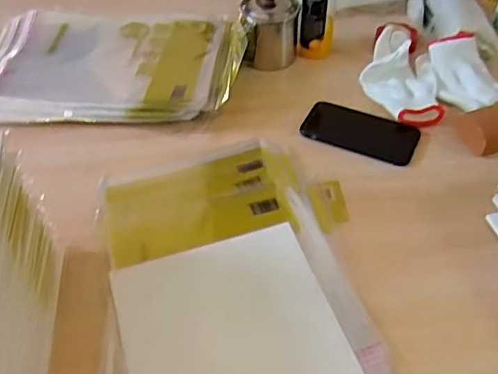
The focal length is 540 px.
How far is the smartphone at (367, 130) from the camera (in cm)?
73.9
